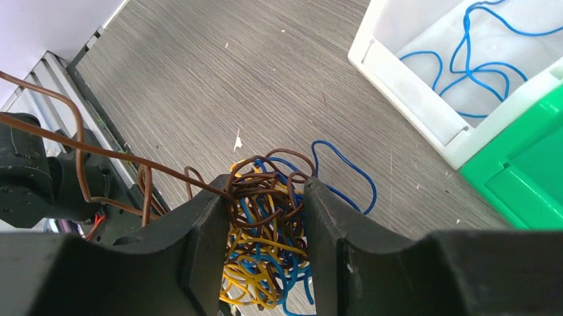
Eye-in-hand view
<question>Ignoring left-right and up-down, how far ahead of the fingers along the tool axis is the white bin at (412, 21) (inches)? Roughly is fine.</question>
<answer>Roughly 6 inches ahead of the tips.</answer>
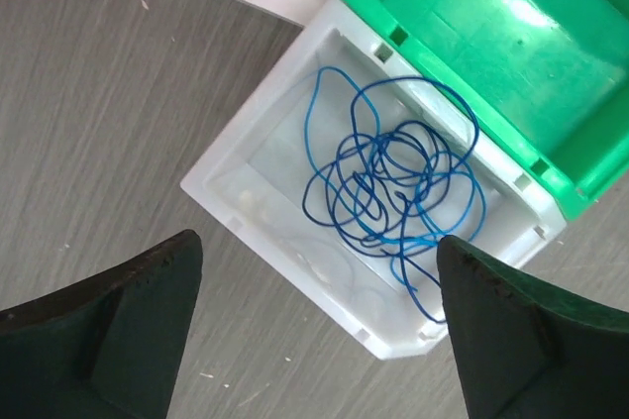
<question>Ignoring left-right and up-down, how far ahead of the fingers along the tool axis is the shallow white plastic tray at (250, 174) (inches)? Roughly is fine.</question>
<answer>Roughly 4 inches ahead of the tips.</answer>
